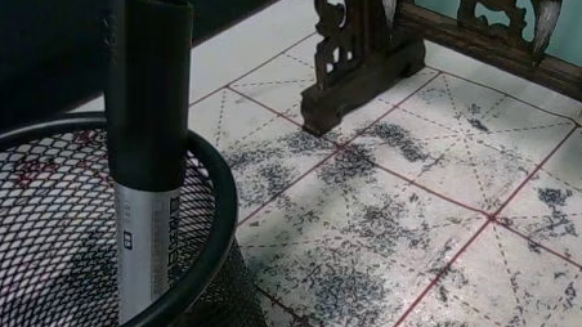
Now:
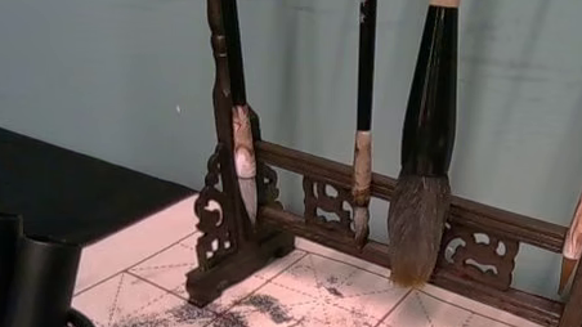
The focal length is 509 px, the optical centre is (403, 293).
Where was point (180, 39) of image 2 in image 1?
out of view
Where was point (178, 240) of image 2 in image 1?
[284, 49]
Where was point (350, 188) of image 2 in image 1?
out of view
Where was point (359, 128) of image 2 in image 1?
out of view
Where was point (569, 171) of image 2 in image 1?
out of view
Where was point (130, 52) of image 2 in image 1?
out of view
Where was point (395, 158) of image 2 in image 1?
out of view
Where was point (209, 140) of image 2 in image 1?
out of view
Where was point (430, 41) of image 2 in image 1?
out of view
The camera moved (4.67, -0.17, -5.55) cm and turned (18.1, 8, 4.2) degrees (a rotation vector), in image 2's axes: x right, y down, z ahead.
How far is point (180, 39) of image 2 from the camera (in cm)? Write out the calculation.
Match in image 1: out of view, so can't triangulate
Depth by eye ≈ 42.3 cm
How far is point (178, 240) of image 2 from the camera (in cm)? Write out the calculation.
Match in image 1: (284, 49)
Lens distortion: small
Corrected for the turn = (284, 49) rotated by (-18.1, -8, -4.2) degrees = (209, 231)
Parallax in x = 209 - 178 = 31 px
Pixels from centre = 209 - 403 = -194 px
Depth = (focal length * move right - pixels from centre * move ahead) / parallax = (509 * 4.67 - (-194) * (-5.55)) / 31 = (2377.03 - 1076.7) / 31 = 1300.33 / 31 = 41.9 cm
